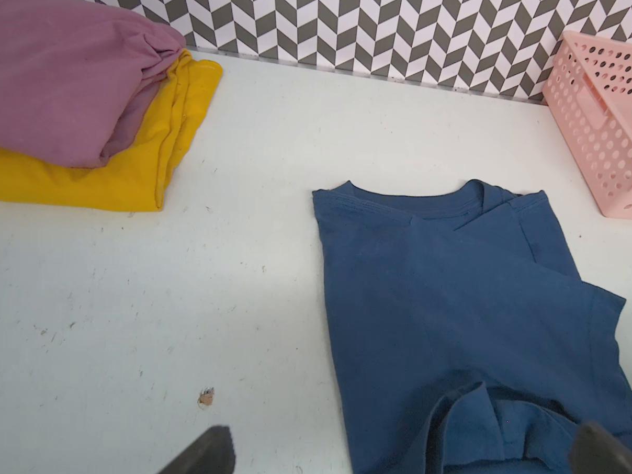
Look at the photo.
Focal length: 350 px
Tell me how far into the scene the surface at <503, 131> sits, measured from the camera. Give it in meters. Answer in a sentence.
The distance from the camera to the surface at <503, 131> is 0.425 m.
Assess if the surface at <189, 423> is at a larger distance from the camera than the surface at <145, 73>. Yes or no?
No.
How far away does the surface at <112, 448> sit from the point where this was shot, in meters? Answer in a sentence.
The camera depth at the surface at <112, 448> is 0.240 m.
